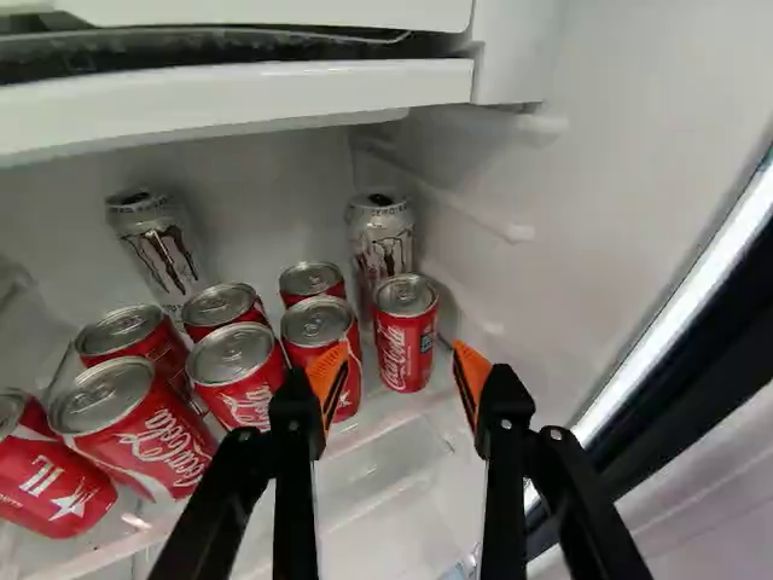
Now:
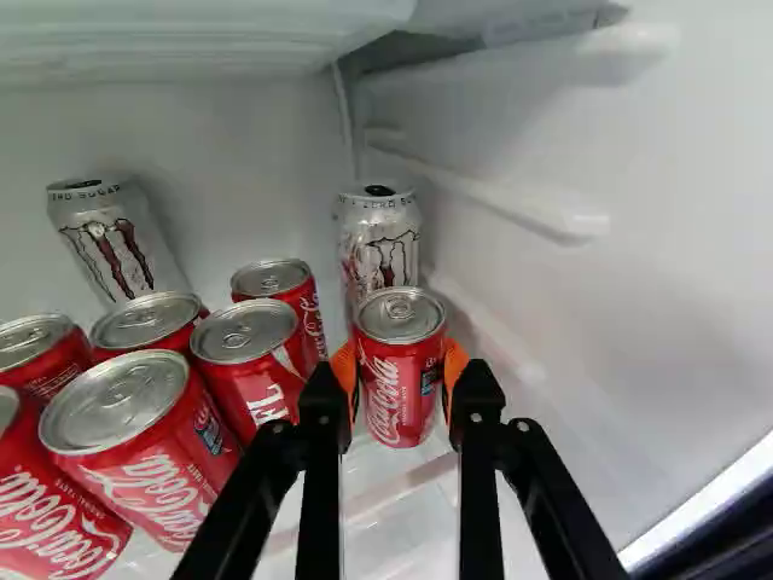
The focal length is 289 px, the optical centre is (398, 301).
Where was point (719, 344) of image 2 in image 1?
[588, 301]
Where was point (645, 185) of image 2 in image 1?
[549, 210]
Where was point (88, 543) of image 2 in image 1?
[197, 460]
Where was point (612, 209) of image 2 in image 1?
[534, 223]
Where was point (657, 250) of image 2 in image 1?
[557, 248]
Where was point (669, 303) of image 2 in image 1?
[564, 279]
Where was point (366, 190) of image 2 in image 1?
[370, 198]
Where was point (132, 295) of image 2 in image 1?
[182, 286]
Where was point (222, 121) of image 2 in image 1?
[241, 136]
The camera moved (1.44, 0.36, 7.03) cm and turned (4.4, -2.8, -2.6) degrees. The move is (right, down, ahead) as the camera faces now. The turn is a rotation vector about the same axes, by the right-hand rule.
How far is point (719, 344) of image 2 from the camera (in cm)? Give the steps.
Match in image 1: (588, 301)
Lens distortion: too large to triangulate
Depth by eye ≈ 9.0 cm
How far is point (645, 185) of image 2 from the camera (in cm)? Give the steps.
Match in image 1: (549, 210)
Lens distortion: small
With the camera's turn undone = (549, 210) rotated by (-4.4, 2.8, 2.6) degrees = (568, 239)
Parallax in x = 568 - 645 = -77 px
Pixels from centre = 568 - 398 = 170 px
Depth = (focal length × move right - pixels from centre × move ahead) / parallax = (289 × 1.44 - 170 × 7.03) / (-77) = (416.16 - 1195.1) / (-77) = -778.94 / (-77) = 10.1 cm
